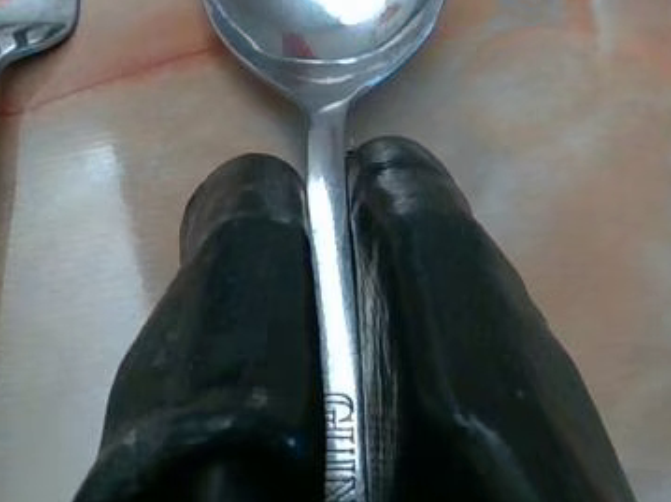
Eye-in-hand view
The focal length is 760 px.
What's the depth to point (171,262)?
About 9.8 cm.
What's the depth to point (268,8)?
About 11.3 cm.
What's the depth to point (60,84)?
About 11.1 cm.
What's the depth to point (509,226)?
About 11.1 cm.
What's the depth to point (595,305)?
About 10.5 cm.
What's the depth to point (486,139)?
About 11.8 cm.
